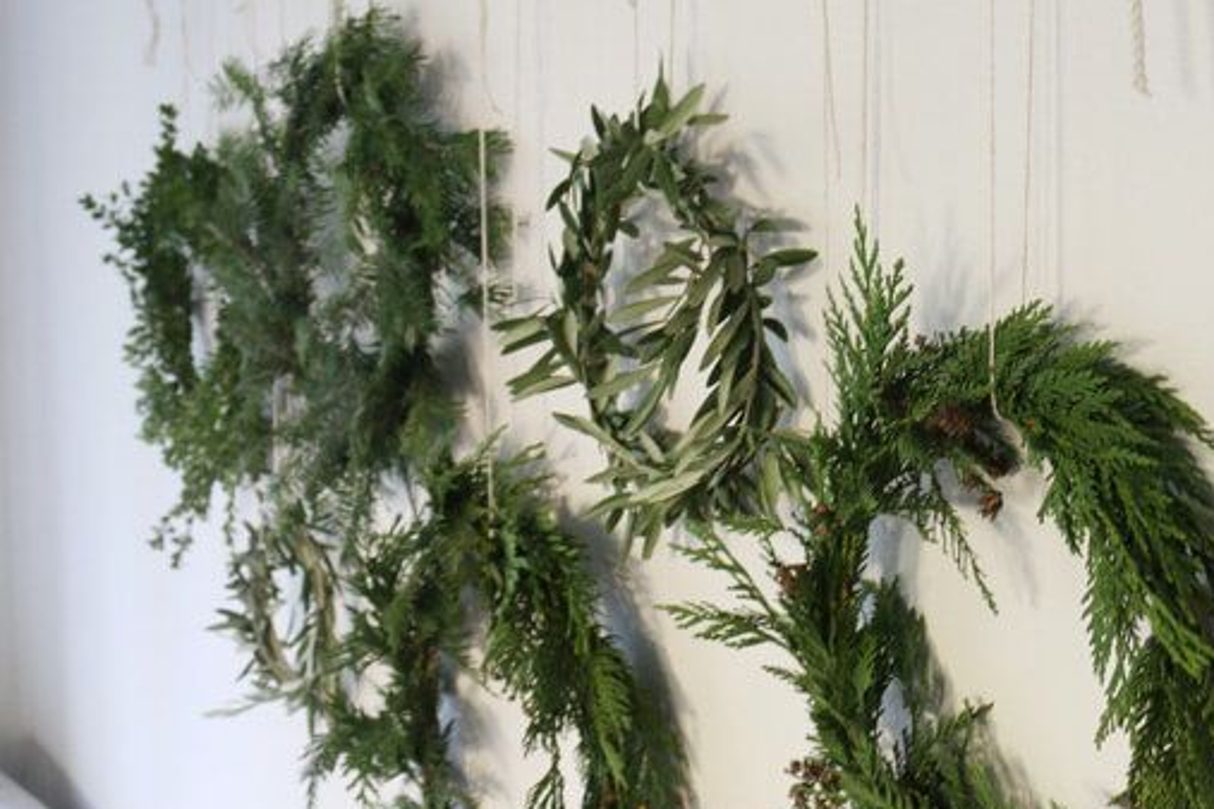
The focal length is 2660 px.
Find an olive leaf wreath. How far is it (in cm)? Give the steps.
Position in the image: (664, 326)
Opposite edges: (635, 106), (693, 518)
Size in pixels = √((693 − 635)² + (518 − 106)²) = 416 px
Real size ≈ 21.9 cm
Distance = focal length × real size ÷ size in pixels = 2660 × 21.9 ÷ 416 = 140.0 cm
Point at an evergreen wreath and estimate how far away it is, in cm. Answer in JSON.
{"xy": [939, 776], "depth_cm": 128.6}
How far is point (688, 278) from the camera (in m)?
1.400
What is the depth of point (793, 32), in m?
1.399
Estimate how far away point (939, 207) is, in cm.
130.6
